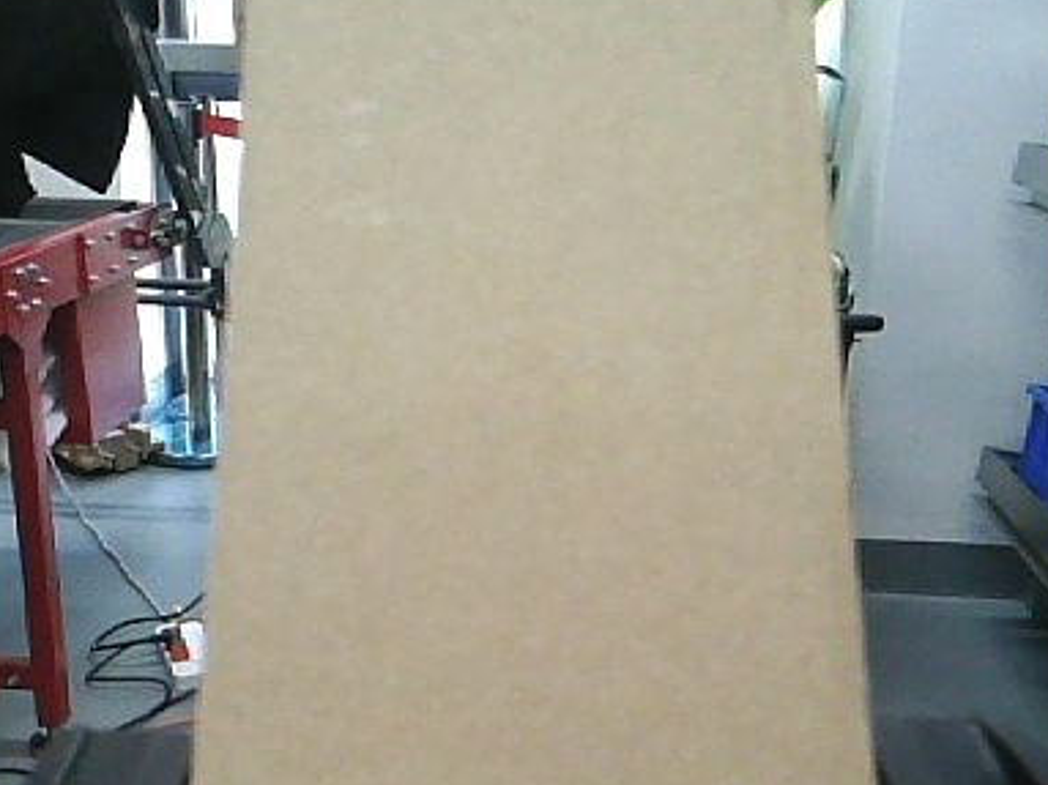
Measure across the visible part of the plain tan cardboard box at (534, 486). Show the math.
Real span ≈ 4.1 cm
Endpoints: (223, 486), (846, 486)
Span in the image = 846 − 223 = 623 px
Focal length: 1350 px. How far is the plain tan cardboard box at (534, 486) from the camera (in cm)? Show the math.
Distance from the camera = focal length × real span ÷ span in the image = 1350 × 4.1 ÷ 623 = 8.9 cm
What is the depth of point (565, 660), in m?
0.087
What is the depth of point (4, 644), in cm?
238.2
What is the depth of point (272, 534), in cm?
8.8
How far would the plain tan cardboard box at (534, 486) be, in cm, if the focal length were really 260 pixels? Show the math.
Distance from the camera = focal length × real span ÷ span in the image = 260 × 4.1 ÷ 623 = 1.7 cm
